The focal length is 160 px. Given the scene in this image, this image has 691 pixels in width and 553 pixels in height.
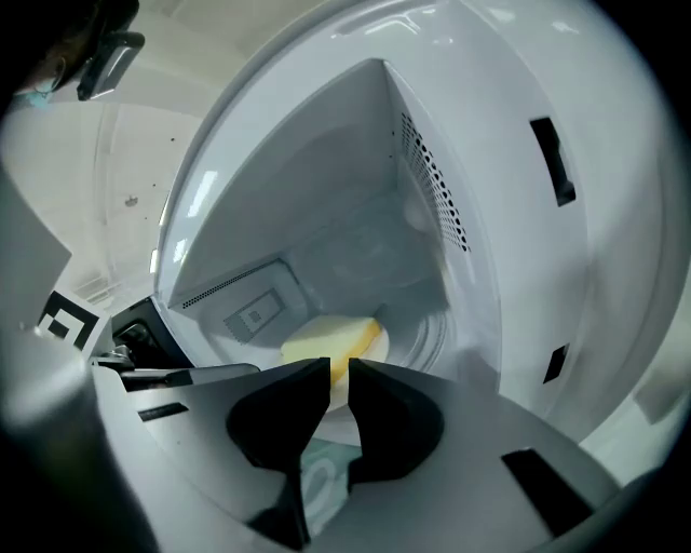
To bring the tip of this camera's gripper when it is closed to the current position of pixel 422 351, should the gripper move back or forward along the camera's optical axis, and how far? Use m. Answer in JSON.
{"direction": "forward", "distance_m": 0.032}

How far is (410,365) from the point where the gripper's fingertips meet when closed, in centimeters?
8.1

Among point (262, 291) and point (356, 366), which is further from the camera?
point (262, 291)

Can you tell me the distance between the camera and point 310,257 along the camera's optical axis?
0.350 metres

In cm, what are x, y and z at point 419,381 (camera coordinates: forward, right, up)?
(6.5, 3.6, -5.0)

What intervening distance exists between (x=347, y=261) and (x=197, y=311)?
10.64 inches

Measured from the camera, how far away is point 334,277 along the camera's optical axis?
0.354 m

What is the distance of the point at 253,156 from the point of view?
0.148ft

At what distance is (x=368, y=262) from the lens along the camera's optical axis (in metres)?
0.318

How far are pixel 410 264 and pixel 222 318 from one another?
0.337m

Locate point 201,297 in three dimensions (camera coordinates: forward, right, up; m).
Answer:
(0.187, -0.200, -0.030)

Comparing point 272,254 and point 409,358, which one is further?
point 272,254

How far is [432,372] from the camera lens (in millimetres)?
116

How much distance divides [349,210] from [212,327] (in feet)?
0.951

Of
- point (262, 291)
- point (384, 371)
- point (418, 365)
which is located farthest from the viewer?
point (262, 291)

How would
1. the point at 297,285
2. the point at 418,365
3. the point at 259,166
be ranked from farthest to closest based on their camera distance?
the point at 297,285
the point at 418,365
the point at 259,166

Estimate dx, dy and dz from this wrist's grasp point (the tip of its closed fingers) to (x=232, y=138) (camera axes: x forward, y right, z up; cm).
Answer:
(-6.5, -3.3, 10.3)

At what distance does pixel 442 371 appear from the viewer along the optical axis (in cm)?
11.1

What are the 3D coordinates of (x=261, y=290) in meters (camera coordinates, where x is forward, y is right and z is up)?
(0.311, -0.165, -0.028)

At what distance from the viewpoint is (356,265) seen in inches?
12.91

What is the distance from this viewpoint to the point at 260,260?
0.940 ft

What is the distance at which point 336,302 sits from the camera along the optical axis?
0.373 meters

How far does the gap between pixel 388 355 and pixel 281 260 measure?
0.962 feet

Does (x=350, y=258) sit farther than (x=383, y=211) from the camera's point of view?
Yes

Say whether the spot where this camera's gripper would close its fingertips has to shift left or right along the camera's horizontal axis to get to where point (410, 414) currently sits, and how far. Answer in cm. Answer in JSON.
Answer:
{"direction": "right", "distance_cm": 3.1}

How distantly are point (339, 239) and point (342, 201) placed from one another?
0.087m
